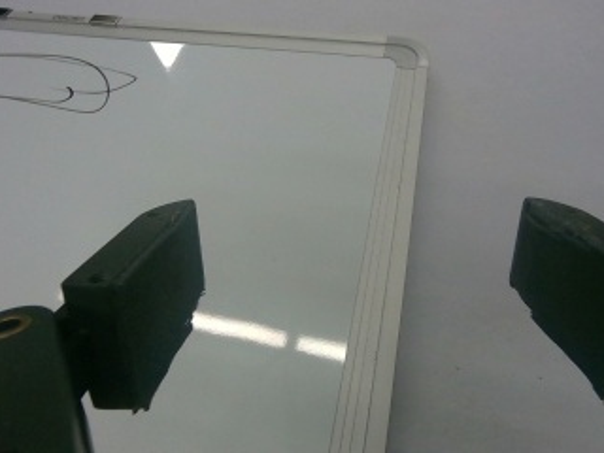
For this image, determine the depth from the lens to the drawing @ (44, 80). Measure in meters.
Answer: 0.24 metres.
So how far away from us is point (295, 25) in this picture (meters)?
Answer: 0.26 metres.
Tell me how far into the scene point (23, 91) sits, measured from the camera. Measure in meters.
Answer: 0.24 metres.
